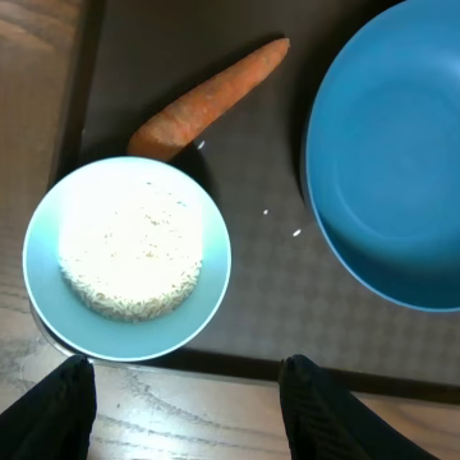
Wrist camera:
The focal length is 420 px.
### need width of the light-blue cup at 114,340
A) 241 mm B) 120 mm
B

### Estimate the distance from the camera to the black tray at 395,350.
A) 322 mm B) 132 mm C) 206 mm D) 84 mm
A

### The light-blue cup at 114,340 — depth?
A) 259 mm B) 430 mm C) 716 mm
A

